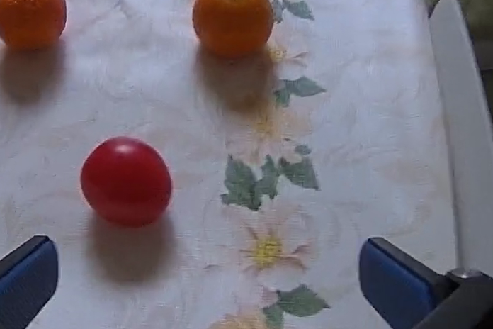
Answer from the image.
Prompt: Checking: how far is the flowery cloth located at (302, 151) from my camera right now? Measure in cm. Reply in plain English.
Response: The camera is 20.6 cm from the flowery cloth located at (302, 151).

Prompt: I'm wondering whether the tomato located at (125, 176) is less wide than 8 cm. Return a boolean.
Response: true

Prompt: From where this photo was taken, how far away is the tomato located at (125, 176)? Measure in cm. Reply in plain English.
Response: Around 17.6 cm.

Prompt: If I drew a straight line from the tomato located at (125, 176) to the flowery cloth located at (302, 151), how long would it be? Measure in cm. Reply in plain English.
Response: Straight line: 7.2 cm.

